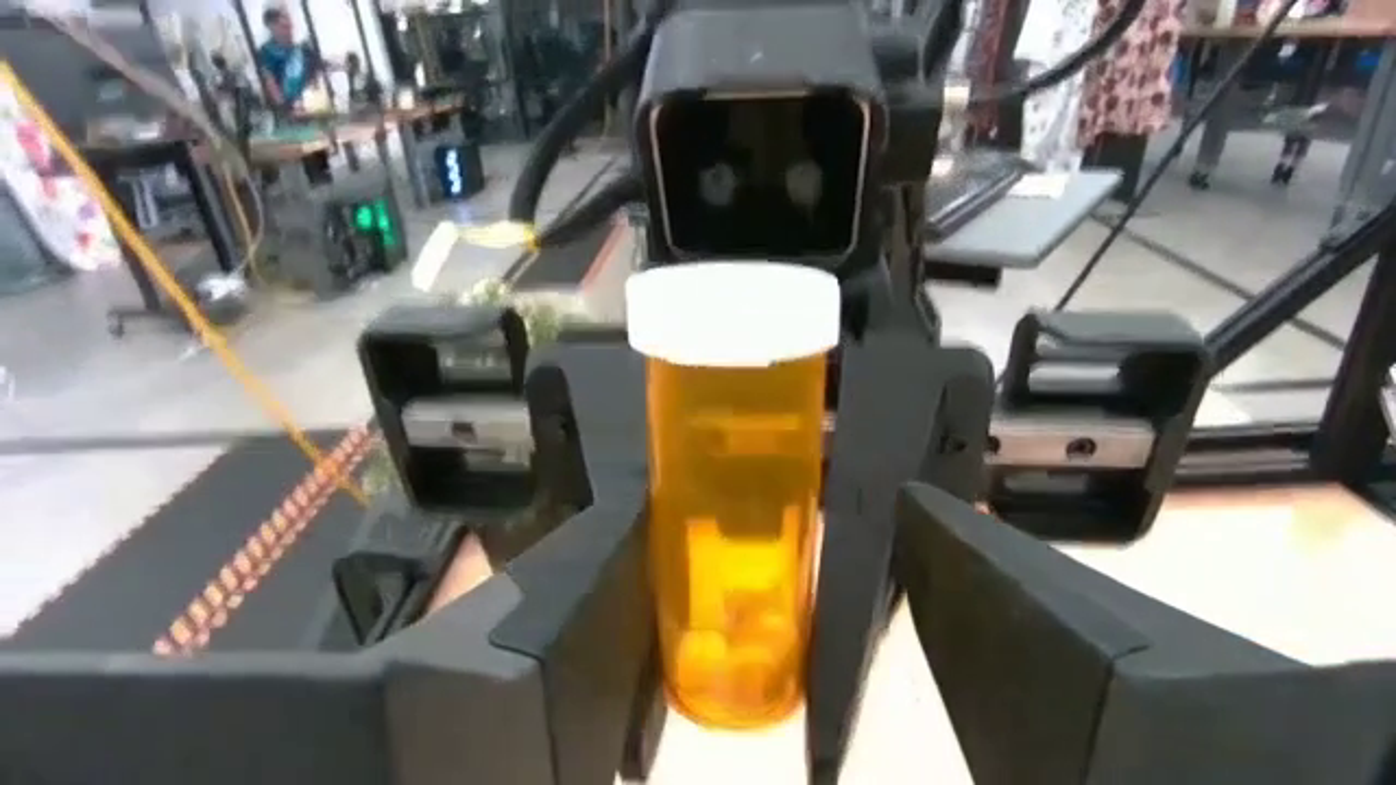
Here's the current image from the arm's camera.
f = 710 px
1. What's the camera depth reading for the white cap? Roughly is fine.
8 centimetres
